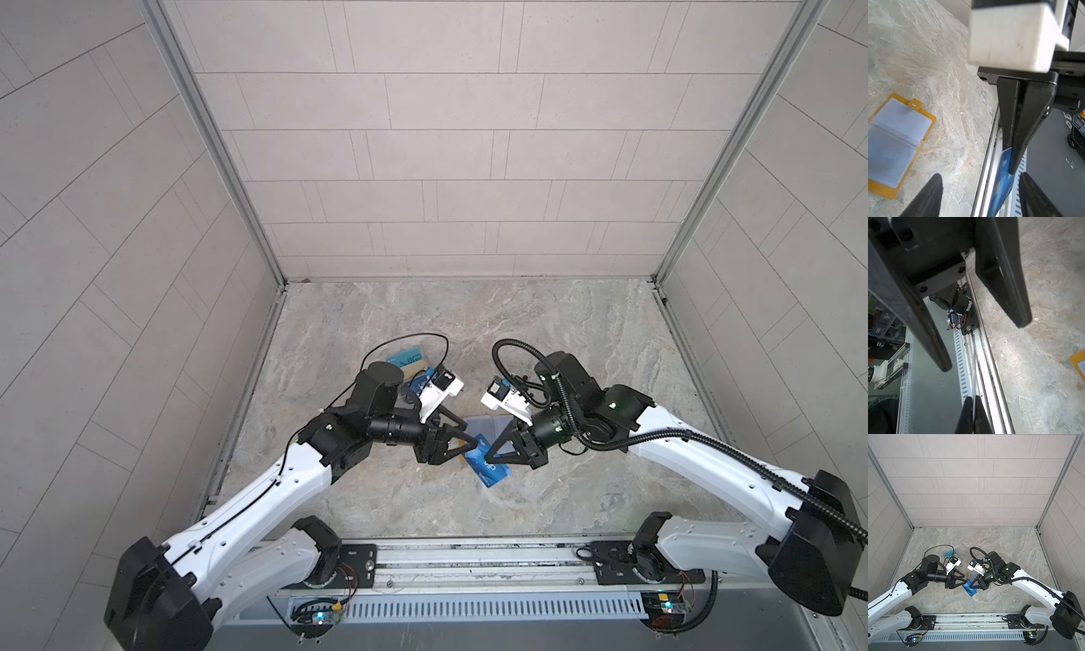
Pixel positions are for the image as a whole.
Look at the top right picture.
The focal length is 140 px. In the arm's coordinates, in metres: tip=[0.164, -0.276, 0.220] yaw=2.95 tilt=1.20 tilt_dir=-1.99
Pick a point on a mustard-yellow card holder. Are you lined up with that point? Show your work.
Mustard-yellow card holder: pixel (882, 146)
Going straight down, the gripper lands at: (915, 204)
Gap right in the picture ≈ -0.078 m
Gap up in the picture ≈ 0.076 m
Picture right, in the arm's axes = (cos(yaw), sin(yaw)) = (cos(2.95), sin(2.95)) = (-0.982, 0.190)
Picture up, in the arm's axes = (-sin(yaw), cos(yaw)) = (-0.190, -0.982)
Move = gap right × picture right + gap up × picture up = -0.078 × (-0.982, 0.190) + 0.076 × (-0.190, -0.982) = (0.062, -0.089) m
New position = tip + move = (0.164, -0.276) + (0.062, -0.089) = (0.226, -0.365) m
Distance to move = √(0.062² + (-0.089)²) = 0.108 m
Lined up (within 0.02 m)? 0.108 ≥ 0.02, so no
